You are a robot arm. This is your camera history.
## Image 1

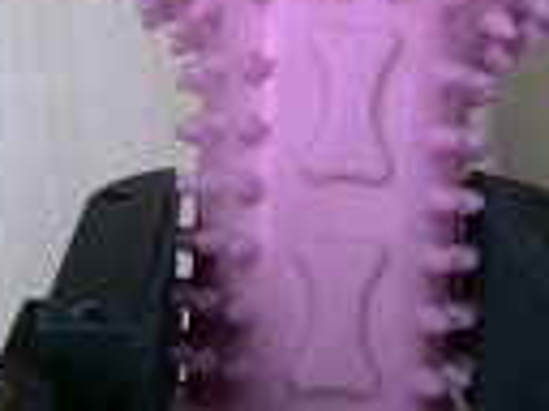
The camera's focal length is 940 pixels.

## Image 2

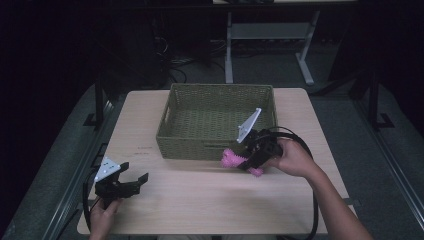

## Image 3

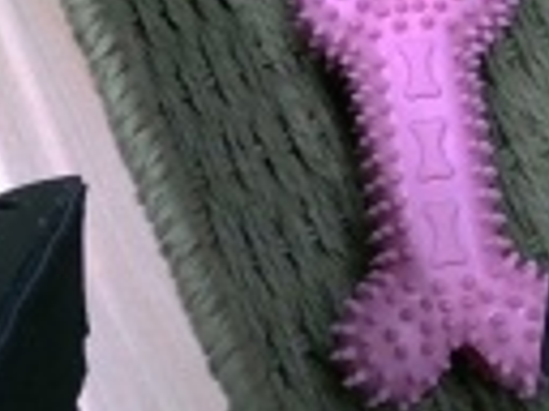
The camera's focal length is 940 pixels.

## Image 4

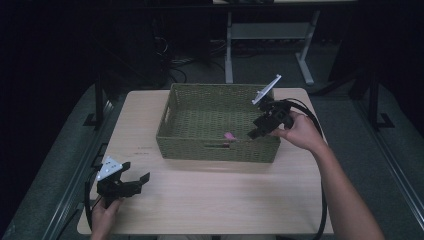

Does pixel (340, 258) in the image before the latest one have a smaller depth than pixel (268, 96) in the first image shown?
No.
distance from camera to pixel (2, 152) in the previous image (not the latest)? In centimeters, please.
26.6 centimetres.
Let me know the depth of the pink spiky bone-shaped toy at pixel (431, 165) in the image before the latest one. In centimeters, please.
22.5 centimetres.
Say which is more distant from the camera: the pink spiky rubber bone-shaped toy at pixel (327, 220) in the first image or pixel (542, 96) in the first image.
Pixel (542, 96) in the first image.
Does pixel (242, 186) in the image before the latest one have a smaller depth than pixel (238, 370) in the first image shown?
No.
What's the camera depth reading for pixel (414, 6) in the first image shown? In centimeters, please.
8.0 centimetres.
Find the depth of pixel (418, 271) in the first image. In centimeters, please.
7.9 centimetres.
